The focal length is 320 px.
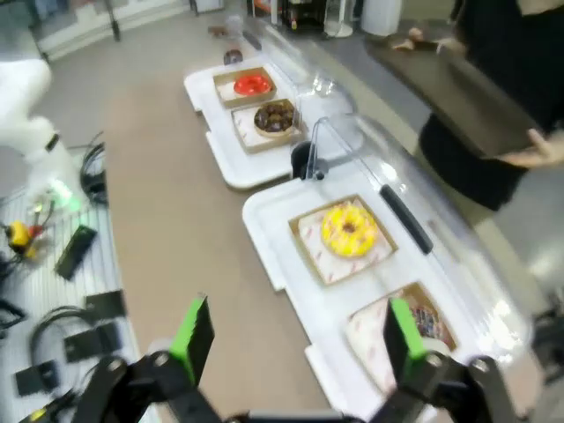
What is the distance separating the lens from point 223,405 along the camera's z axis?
39.8cm

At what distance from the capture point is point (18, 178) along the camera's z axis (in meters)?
1.77

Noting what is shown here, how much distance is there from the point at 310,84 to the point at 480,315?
1.404ft

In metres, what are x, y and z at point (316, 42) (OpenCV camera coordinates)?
(0.335, -1.726, 2.790)

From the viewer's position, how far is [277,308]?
48.3 cm

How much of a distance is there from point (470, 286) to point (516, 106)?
1.666 feet

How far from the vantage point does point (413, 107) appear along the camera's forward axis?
2217 millimetres

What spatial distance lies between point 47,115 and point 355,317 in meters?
2.91

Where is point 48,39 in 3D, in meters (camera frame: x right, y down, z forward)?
(-2.620, -2.021, 2.464)

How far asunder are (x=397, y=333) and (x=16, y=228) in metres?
0.90

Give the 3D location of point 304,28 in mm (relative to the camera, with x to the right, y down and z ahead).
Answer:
(216, -1869, 2750)

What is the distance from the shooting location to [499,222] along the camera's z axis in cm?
163.0

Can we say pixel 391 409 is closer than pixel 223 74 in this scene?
Yes

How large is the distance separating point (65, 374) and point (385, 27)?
3563mm

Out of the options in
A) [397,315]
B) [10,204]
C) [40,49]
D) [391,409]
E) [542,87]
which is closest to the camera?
[391,409]

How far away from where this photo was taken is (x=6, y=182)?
1.75 m

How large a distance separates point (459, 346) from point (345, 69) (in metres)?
2.55

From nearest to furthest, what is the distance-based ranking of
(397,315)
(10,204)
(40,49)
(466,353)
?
(397,315), (466,353), (10,204), (40,49)

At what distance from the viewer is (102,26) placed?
277.3cm

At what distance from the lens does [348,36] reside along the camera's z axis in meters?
2.88

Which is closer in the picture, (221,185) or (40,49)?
(221,185)

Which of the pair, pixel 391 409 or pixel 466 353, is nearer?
pixel 391 409

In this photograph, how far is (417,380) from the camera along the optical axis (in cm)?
8.0
